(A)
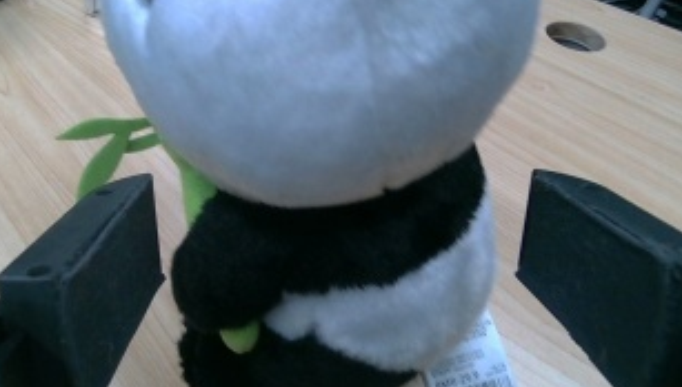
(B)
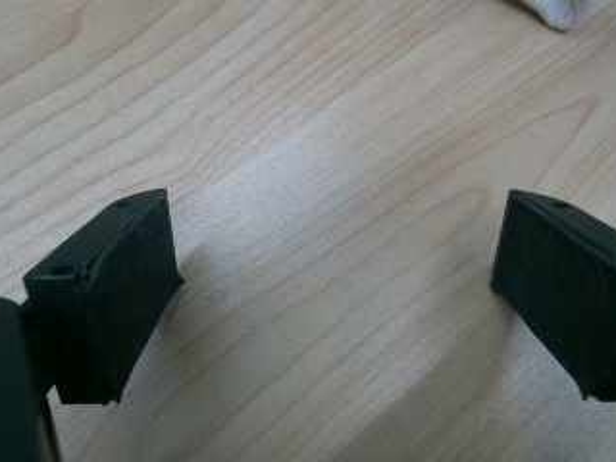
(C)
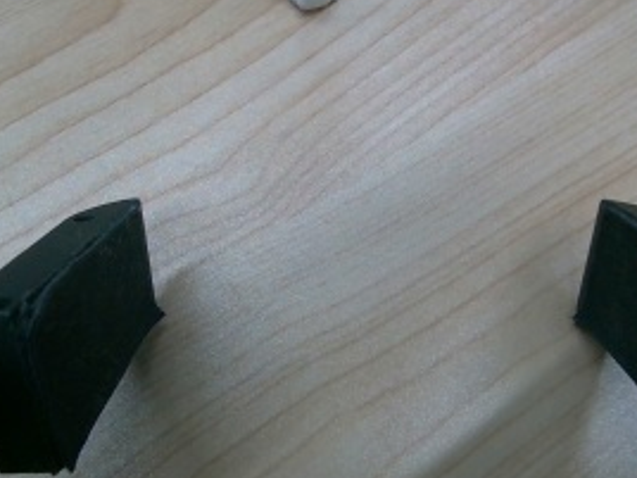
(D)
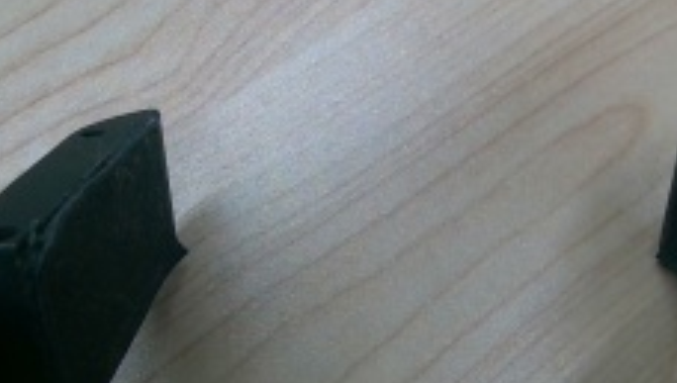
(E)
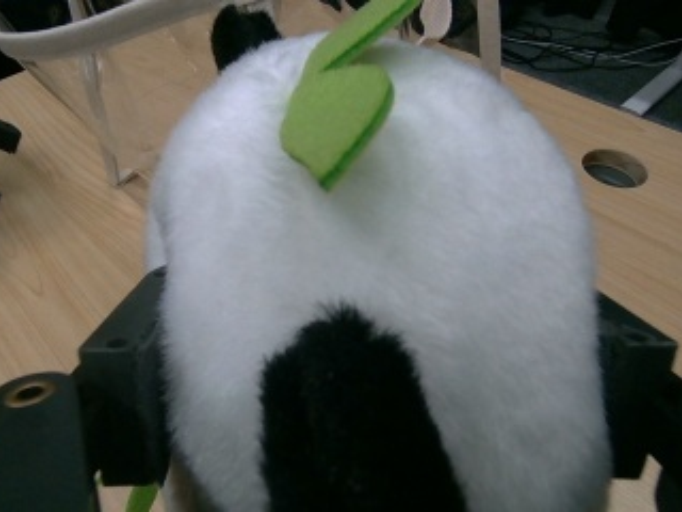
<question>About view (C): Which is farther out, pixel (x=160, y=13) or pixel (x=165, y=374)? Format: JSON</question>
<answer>{"value": "pixel (x=160, y=13)"}</answer>
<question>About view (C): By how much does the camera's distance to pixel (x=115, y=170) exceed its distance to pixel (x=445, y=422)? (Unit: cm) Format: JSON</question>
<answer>{"value_cm": 2.2}</answer>
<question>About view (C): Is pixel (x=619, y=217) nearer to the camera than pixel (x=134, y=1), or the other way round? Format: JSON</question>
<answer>{"value": "pixel (x=619, y=217)"}</answer>
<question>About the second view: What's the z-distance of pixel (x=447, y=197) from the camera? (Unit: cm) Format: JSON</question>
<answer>{"value_cm": 11.2}</answer>
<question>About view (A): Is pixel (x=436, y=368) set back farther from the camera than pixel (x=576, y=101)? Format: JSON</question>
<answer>{"value": false}</answer>
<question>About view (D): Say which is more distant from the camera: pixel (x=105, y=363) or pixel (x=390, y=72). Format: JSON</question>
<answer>{"value": "pixel (x=390, y=72)"}</answer>
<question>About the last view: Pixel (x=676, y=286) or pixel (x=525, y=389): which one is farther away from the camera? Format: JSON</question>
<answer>{"value": "pixel (x=676, y=286)"}</answer>
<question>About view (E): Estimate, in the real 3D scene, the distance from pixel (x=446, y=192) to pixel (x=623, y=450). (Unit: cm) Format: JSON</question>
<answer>{"value_cm": 5.0}</answer>
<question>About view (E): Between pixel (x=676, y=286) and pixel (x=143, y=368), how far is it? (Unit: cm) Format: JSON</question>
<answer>{"value_cm": 35.2}</answer>
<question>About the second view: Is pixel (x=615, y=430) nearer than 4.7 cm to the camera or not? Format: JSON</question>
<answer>{"value": false}</answer>
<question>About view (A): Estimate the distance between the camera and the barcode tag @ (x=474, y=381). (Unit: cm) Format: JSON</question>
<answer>{"value_cm": 21.1}</answer>
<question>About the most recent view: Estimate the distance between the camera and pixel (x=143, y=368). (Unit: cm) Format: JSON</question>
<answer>{"value_cm": 6.5}</answer>
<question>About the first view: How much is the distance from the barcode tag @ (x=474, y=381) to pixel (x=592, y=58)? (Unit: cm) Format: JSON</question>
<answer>{"value_cm": 30.6}</answer>
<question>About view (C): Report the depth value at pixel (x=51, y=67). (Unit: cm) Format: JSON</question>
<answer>{"value_cm": 12.5}</answer>
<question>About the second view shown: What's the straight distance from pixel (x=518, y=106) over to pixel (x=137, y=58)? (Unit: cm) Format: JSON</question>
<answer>{"value_cm": 11.8}</answer>
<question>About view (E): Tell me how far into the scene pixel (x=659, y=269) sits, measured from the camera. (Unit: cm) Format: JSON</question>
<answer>{"value_cm": 32.4}</answer>
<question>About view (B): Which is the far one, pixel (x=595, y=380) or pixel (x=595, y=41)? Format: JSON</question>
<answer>{"value": "pixel (x=595, y=41)"}</answer>
